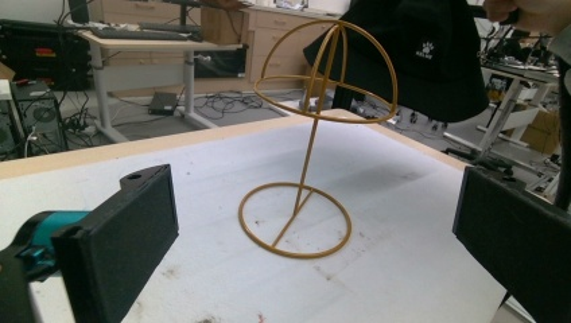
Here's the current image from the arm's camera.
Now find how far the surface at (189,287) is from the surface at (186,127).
1990 mm
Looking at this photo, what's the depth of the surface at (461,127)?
3226 mm
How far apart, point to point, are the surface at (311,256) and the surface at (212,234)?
127 mm
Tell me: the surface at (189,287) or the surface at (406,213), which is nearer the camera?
the surface at (189,287)
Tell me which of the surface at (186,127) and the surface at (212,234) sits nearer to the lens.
the surface at (212,234)
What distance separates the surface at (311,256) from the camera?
355 mm
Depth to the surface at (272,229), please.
391 mm
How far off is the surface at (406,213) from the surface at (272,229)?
225 mm
